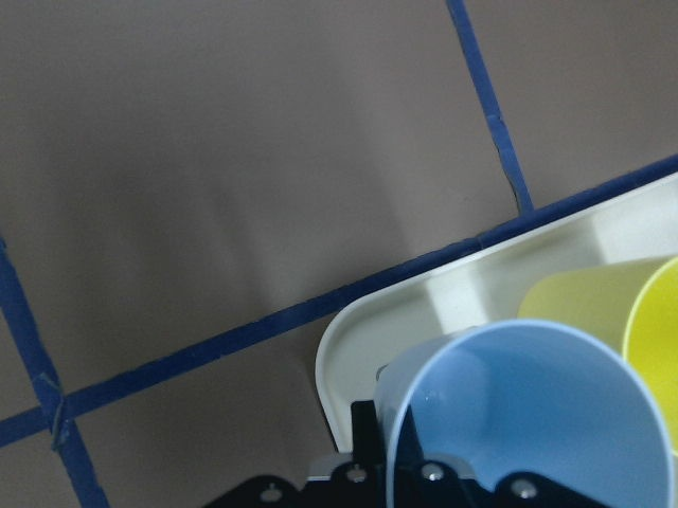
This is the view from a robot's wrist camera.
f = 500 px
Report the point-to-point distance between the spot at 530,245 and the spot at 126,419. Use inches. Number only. 8.2
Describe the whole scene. A blue cup is at the black gripper at the bottom of the view, with a yellow cup beside it at the right edge. Both are over a white tray with a rounded corner. The tray sits on a grey-brown surface marked with crossing strips of blue tape.
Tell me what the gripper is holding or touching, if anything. The gripper appears to be holding the blue cup by its wall.
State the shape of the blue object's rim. The blue object's rim is round.
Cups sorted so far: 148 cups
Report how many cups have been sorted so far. So far, 148 cups have been sorted.
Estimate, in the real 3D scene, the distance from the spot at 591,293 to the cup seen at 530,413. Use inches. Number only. 2.3
